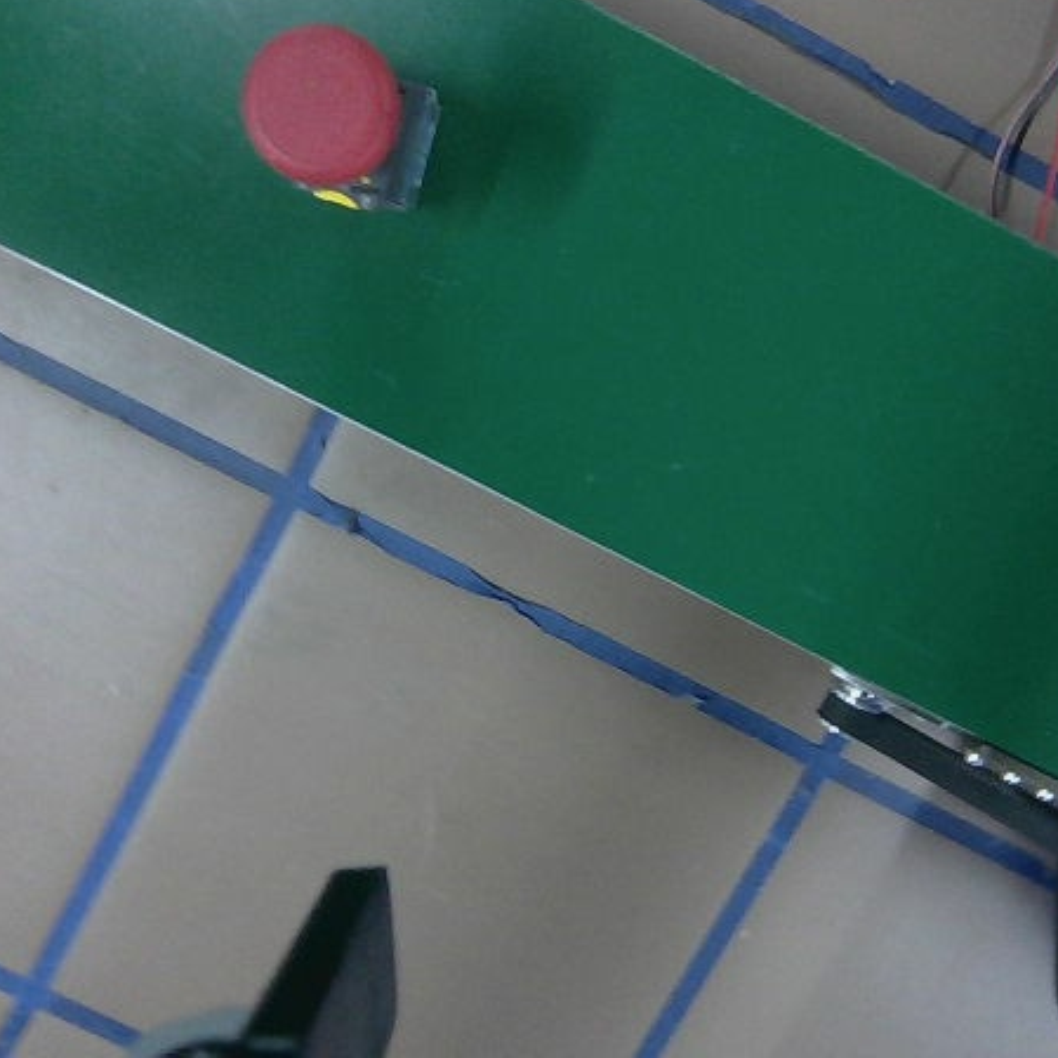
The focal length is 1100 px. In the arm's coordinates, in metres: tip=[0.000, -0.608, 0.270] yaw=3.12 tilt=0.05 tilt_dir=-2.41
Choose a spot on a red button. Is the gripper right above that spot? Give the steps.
Red button: at (319, 86)
Spot straight below the gripper: (644, 585)
Offset right in the image ≈ -0.085 m
Offset up in the image ≈ 0.155 m
Image right, in the arm's axes = (cos(yaw), sin(yaw)) = (cos(3.12), sin(3.12)) = (-1.000, 0.022)
Image up, in the arm's axes = (-sin(yaw), cos(yaw)) = (-0.022, -1.000)
Move = offset right × image right + offset up × image up = -0.085 × (-1.000, 0.022) + 0.155 × (-0.022, -1.000) = (0.082, -0.157) m
New position = tip + move = (0.000, -0.608) + (0.082, -0.157) = (0.082, -0.765) m
Distance to move = √(0.082² + (-0.157)²) = 0.177 m
Lined up (within 0.02 m)? 0.177 ≥ 0.02, so no
